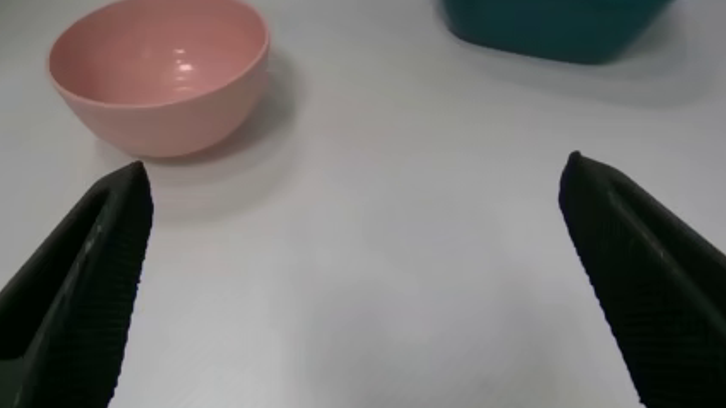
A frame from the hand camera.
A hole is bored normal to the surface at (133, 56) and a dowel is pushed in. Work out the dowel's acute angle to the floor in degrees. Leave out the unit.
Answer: 27
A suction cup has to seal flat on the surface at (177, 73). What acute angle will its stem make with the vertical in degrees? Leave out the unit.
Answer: 44
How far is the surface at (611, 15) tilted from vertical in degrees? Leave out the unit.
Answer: 21
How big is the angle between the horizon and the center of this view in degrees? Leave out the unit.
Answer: 47
